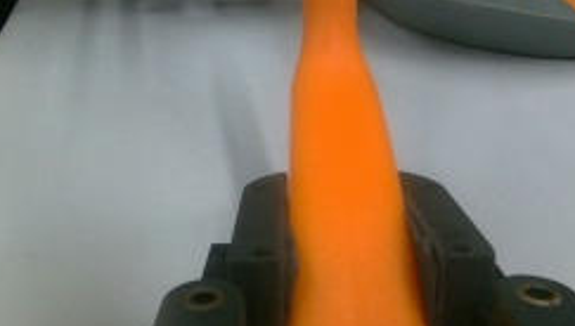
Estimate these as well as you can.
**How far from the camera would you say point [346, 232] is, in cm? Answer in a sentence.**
From the lens, point [346, 232] is about 8.5 cm away.

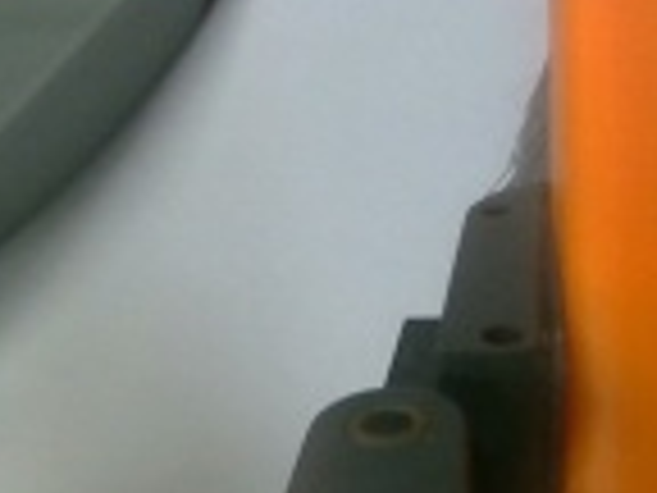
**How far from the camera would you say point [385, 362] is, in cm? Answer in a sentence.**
From the lens, point [385, 362] is about 18.3 cm away.

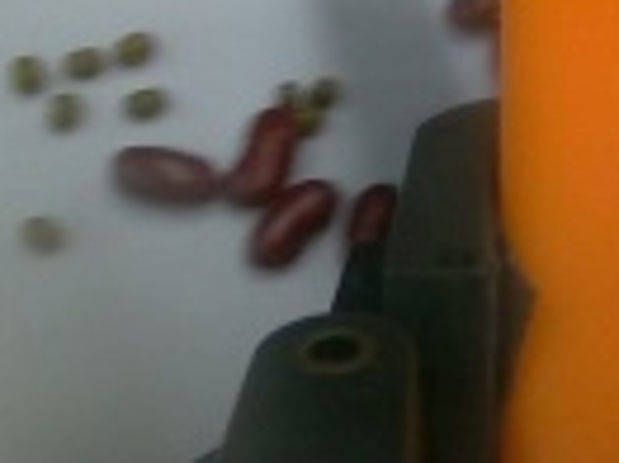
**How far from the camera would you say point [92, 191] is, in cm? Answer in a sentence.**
From the lens, point [92, 191] is about 15.4 cm away.

